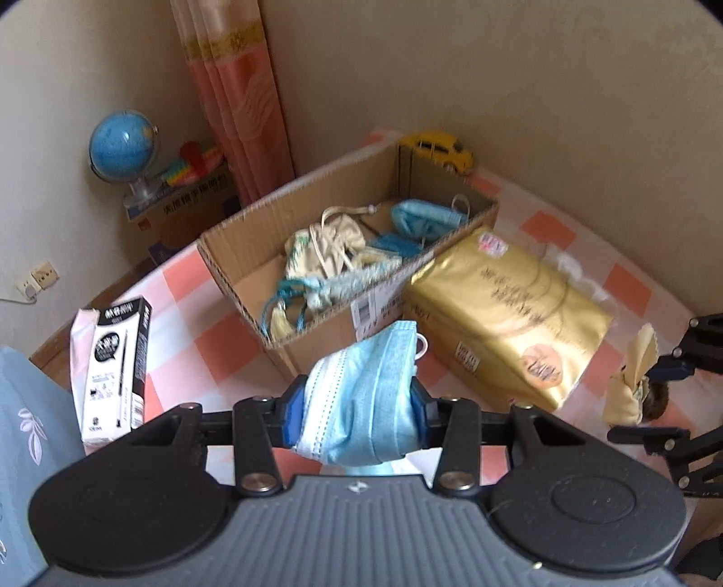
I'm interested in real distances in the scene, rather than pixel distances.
Q1. The spot at pixel (188,187) and the spot at pixel (509,428): distance?
A1. It's about 0.97m.

Q2. Which has more distance from the camera: the spot at pixel (298,61) or the spot at pixel (188,187)?
A2. The more distant is the spot at pixel (188,187).

Q3. Does the gap between the lens and the spot at pixel (636,347) exceed 0.3m? Return a boolean.
A3. false

Q4. Which is the far one, the spot at pixel (230,238) or the spot at pixel (509,428)?
A4. The spot at pixel (230,238) is further.

Q5. For this image, is the spot at pixel (514,395) less than 0.24m away from the camera? Return a boolean.
A5. true

